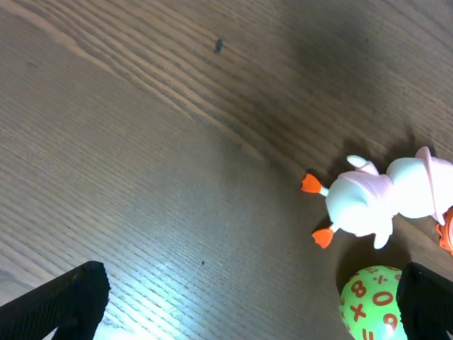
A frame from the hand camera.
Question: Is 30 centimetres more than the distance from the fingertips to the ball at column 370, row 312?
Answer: yes

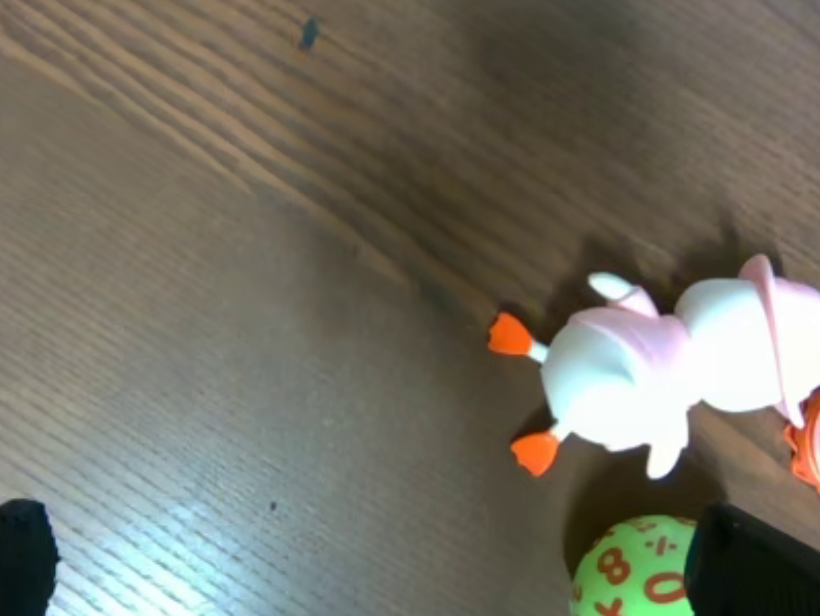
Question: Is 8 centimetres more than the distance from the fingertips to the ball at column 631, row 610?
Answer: no

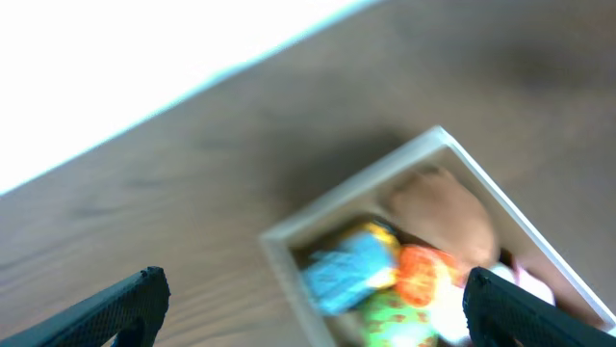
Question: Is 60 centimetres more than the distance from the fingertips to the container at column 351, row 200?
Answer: yes

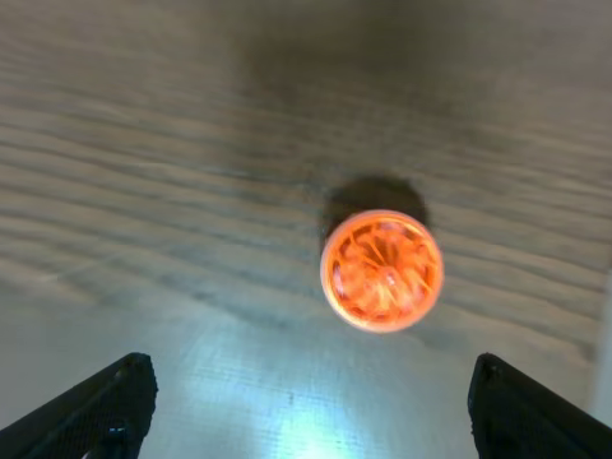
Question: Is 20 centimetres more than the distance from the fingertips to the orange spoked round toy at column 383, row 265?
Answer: yes

